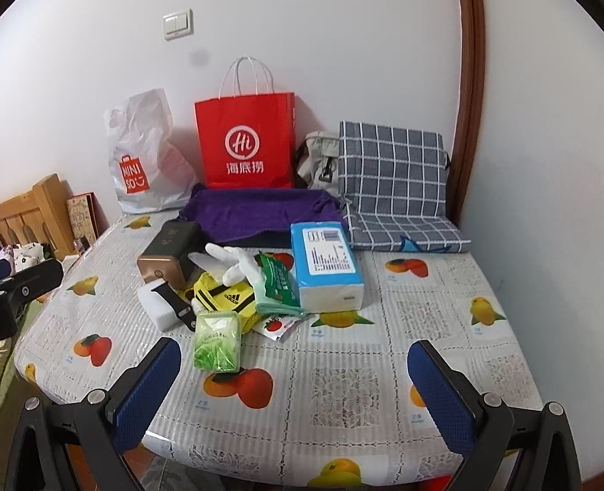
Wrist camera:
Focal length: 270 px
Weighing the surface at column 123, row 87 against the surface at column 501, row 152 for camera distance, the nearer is the surface at column 501, row 152.
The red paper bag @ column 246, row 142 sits 0.604 m from the camera.
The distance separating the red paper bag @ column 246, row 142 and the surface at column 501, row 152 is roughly 0.639 m.
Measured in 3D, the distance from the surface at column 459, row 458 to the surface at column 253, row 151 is 0.695 m.
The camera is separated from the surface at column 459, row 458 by 0.185 m.
